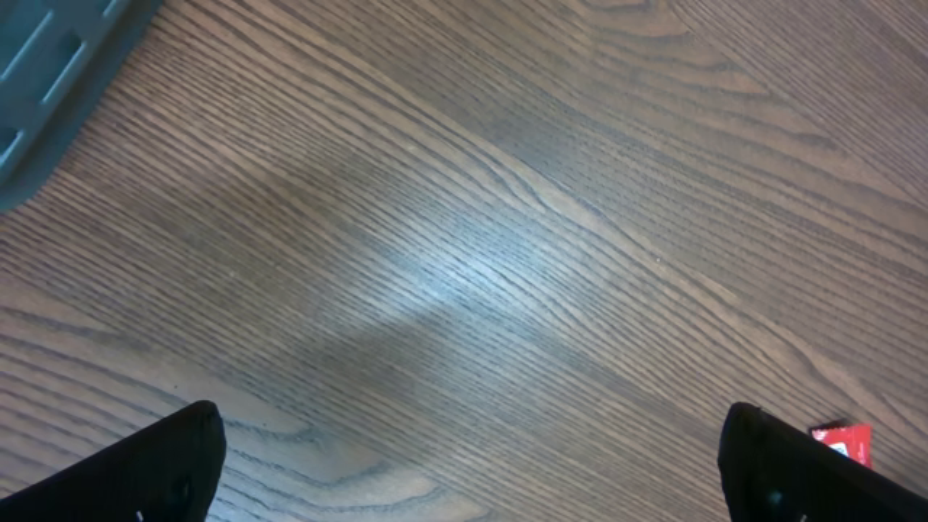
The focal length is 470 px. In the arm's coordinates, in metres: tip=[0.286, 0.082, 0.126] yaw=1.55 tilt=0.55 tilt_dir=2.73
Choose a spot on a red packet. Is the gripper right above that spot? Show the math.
Red packet: at (846, 440)
Spot straight below the gripper: (400, 345)
Offset right in the picture ≈ 0.267 m
Offset up in the picture ≈ -0.062 m
Picture right, in the arm's axes = (cos(yaw), sin(yaw)) = (cos(1.55), sin(1.55)) = (0.021, 1.000)
Picture up, in the arm's axes = (-sin(yaw), cos(yaw)) = (-1.000, 0.021)
Move = offset right × picture right + offset up × picture up = 0.267 × (0.021, 1.000) + (-0.062) × (-1.000, 0.021) = (0.068, 0.266) m
Target = tip + move = (0.286, 0.082) + (0.068, 0.266) = (0.354, 0.348) m
Distance to move = √(0.068² + 0.266²) = 0.275 m
Lined up (within 0.02 m)? 0.275 ≥ 0.02, so no
